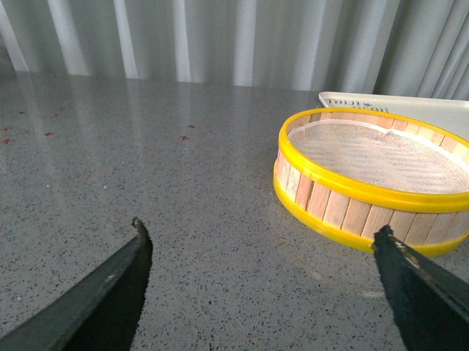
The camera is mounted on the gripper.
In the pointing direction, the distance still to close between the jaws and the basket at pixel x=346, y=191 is 13.1 cm.
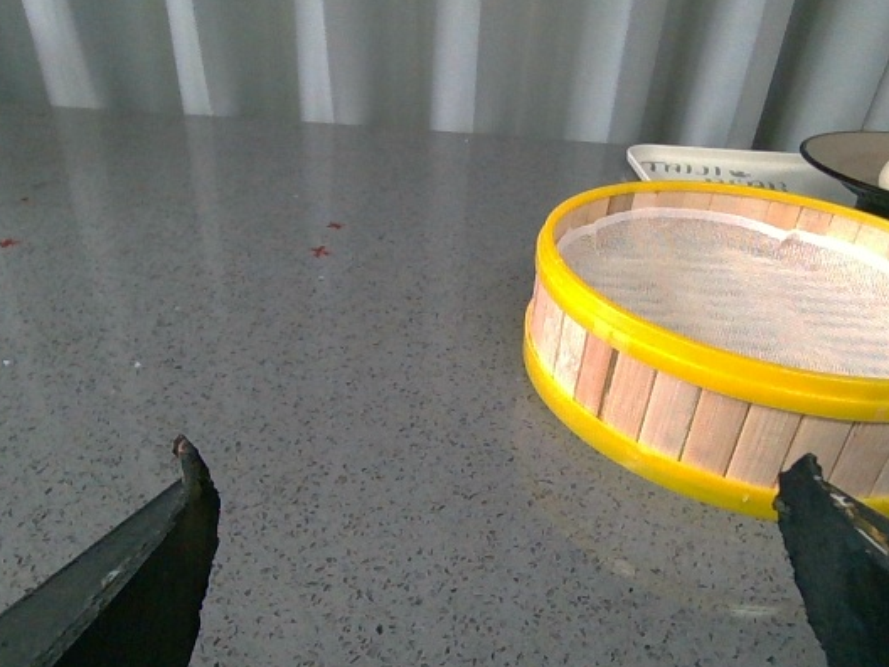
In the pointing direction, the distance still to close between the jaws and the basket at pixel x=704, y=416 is 12.9 cm.
